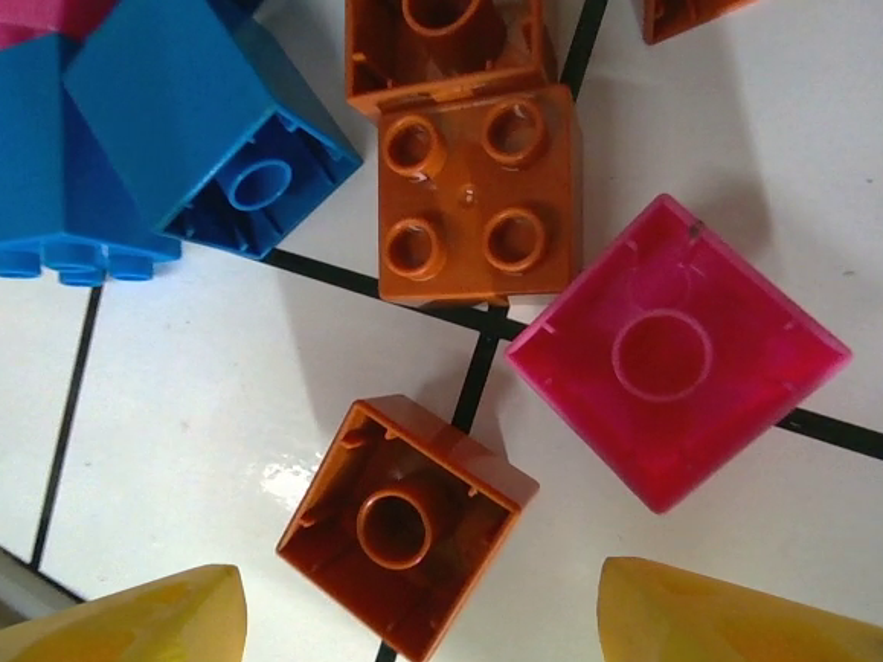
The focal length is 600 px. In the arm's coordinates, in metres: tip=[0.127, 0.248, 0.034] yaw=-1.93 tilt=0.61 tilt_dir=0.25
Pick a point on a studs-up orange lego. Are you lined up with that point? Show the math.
Studs-up orange lego: at (475, 189)
Spot straight below the gripper: (450, 567)
Error right in the image ~ 0.009 m
Error up in the image ~ 0.063 m
Image right, in the arm's axes = (cos(yaw), sin(yaw)) = (cos(-1.93), sin(-1.93)) = (-0.352, -0.936)
Image up, in the arm's axes = (-sin(yaw), cos(yaw)) = (0.936, -0.352)
Move = error right * image right + error up * image up = 0.009 * (-0.352, -0.936) + 0.063 * (0.936, -0.352) = (0.056, -0.031) m
Goal = tip + move = (0.127, 0.248) + (0.056, -0.031) = (0.183, 0.217) m
Distance to move = sqrt(0.056**2 + (-0.031)**2) = 0.064 m
Lined up (within 0.02 m)? 0.064 >= 0.02, so no
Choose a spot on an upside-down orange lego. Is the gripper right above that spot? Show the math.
Upside-down orange lego: at (409, 527)
Spot straight below the gripper: (450, 567)
Error right in the image ~ -0.007 m
Error up in the image ~ 0.007 m
Image right, in the arm's axes = (cos(yaw), sin(yaw)) = (cos(-1.93), sin(-1.93)) = (-0.352, -0.936)
Image up, in the arm's axes = (-sin(yaw), cos(yaw)) = (0.936, -0.352)
Move = error right * image right + error up * image up = -0.007 * (-0.352, -0.936) + 0.007 * (0.936, -0.352) = (0.009, 0.004) m
Goal = tip + move = (0.127, 0.248) + (0.009, 0.004) = (0.136, 0.252) m
Distance to move = sqrt(0.009**2 + 0.004**2) = 0.010 m
Lined up (within 0.02 m)? 0.010 < 0.02, so yes
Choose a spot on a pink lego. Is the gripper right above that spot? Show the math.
Pink lego: at (676, 371)
Spot straight below the gripper: (450, 567)
Error right in the image ~ 0.038 m
Error up in the image ~ 0.033 m
Image right, in the arm's axes = (cos(yaw), sin(yaw)) = (cos(-1.93), sin(-1.93)) = (-0.352, -0.936)
Image up, in the arm's axes = (-sin(yaw), cos(yaw)) = (0.936, -0.352)
Move = error right * image right + error up * image up = 0.038 * (-0.352, -0.936) + 0.033 * (0.936, -0.352) = (0.018, -0.047) m
Goal = tip + move = (0.127, 0.248) + (0.018, -0.047) = (0.145, 0.201) m
Distance to move = sqrt(0.018**2 + (-0.047)**2) = 0.050 m
Lined up (within 0.02 m)? 0.050 >= 0.02, so no
